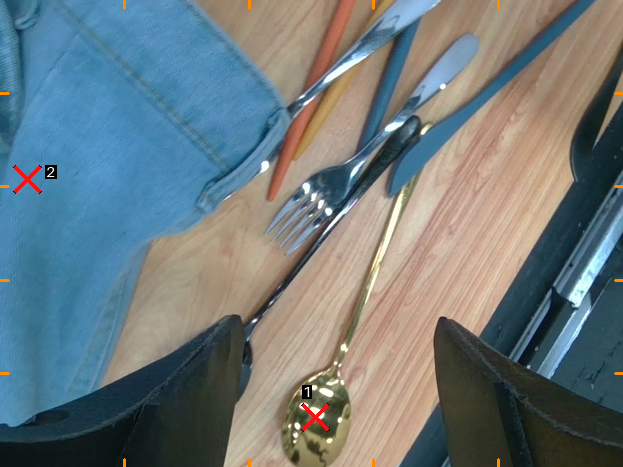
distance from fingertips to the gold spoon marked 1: 132 mm.
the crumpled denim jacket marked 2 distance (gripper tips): 156 mm.
